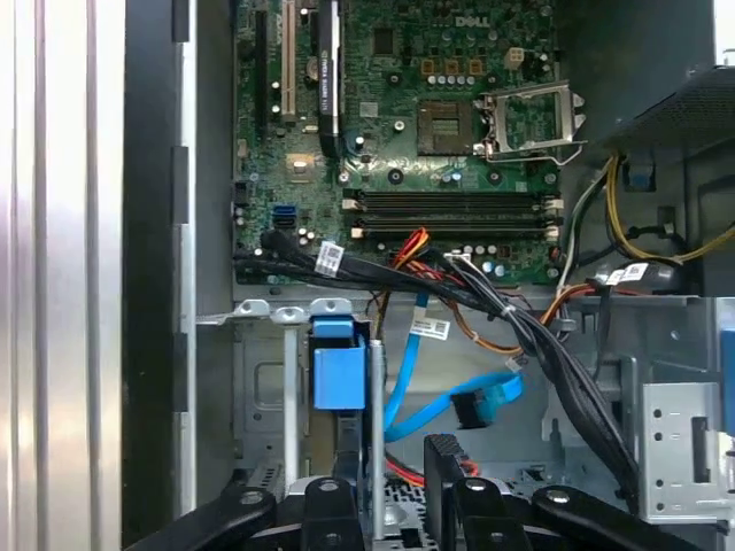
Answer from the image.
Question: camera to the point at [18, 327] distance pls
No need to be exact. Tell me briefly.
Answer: The depth of the point at [18, 327] is 14 inches.

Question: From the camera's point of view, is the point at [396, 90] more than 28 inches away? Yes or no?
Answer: No.

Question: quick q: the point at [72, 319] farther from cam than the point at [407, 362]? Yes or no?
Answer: Yes.

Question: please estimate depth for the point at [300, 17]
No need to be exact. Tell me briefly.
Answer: Seen from the camera, the point at [300, 17] lies at a depth of 13 inches.

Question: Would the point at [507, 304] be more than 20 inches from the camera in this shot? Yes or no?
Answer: No.

